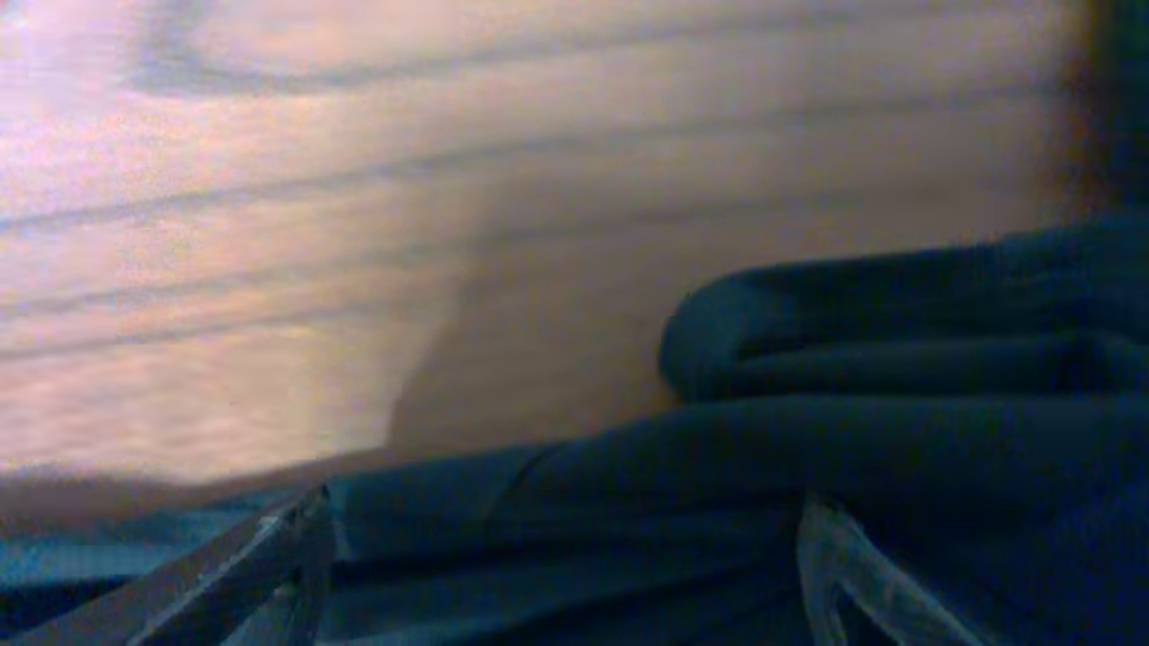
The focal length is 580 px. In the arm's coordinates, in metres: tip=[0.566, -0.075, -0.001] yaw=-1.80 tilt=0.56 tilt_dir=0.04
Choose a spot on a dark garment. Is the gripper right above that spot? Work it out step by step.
Dark garment: pixel (916, 384)
Where the gripper would land: (576, 521)
Error right in the image ≈ 0.059 m
Error up in the image ≈ 0.025 m
Image right, in the arm's axes = (cos(yaw), sin(yaw)) = (cos(-1.80), sin(-1.80)) = (-0.227, -0.974)
Image up, in the arm's axes = (-sin(yaw), cos(yaw)) = (0.974, -0.227)
Move = error right × image right + error up × image up = 0.059 × (-0.227, -0.974) + 0.025 × (0.974, -0.227) = (0.011, -0.063) m
New position = tip + move = (0.566, -0.075) + (0.011, -0.063) = (0.577, -0.138) m
Length of the move = √(0.011² + (-0.063)²) = 0.064 m
Lined up (within 0.02 m)? 0.064 ≥ 0.02, so no
